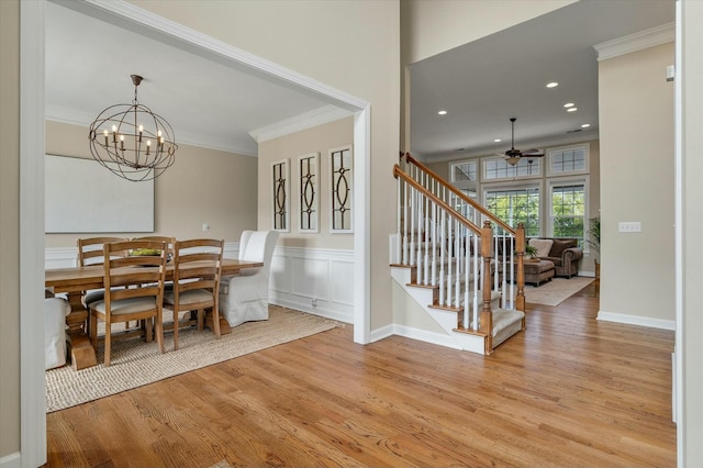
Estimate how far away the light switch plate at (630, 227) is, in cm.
383.6
